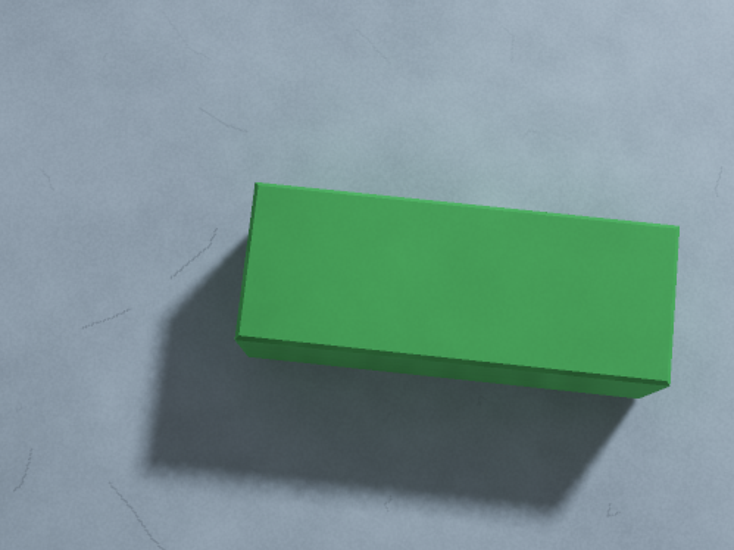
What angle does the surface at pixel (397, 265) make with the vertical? Roughly 90 deg.
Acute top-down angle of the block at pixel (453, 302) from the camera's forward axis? Roughly 83 deg.
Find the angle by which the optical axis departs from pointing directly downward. Roughly 11 deg.
